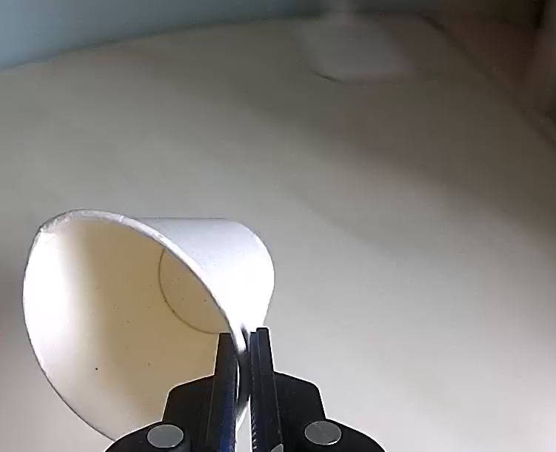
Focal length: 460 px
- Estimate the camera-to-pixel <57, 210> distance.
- 13.6 inches.
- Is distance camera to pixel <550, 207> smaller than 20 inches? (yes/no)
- Yes.
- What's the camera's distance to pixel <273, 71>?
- 19.0 inches.
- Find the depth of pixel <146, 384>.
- 5.9 inches.
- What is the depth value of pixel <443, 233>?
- 12.8 inches.
